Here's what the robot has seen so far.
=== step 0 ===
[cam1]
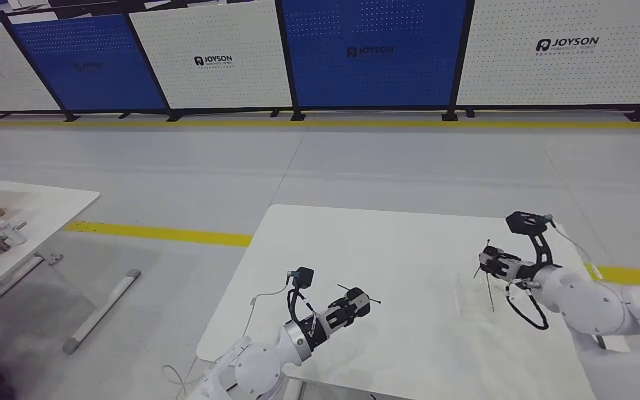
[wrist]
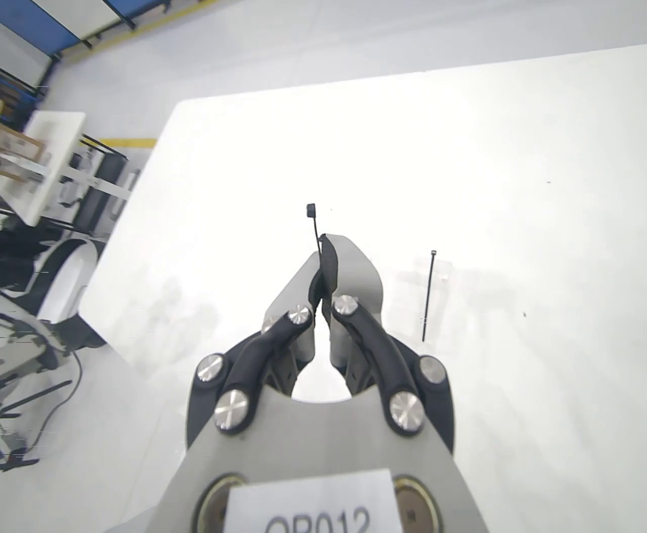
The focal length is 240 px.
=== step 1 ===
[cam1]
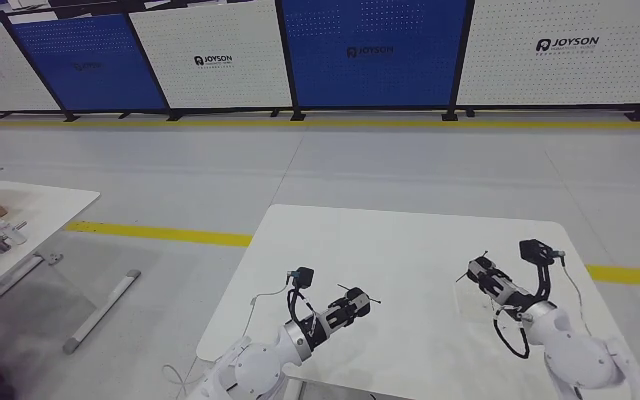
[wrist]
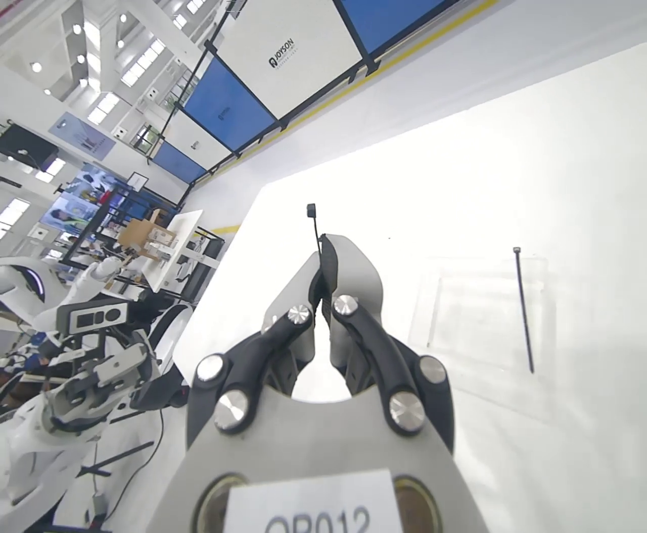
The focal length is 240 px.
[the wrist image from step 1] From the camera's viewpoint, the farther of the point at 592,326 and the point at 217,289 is the point at 217,289.
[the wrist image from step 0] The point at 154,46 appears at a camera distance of 227.6cm.
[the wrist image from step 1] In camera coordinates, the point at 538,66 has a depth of 105.1cm.
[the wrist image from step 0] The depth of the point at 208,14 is 198.5cm.
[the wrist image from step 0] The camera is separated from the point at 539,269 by 21.6cm.
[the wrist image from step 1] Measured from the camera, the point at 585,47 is 94.6cm away.
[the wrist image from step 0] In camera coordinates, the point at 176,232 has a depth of 45.6cm.
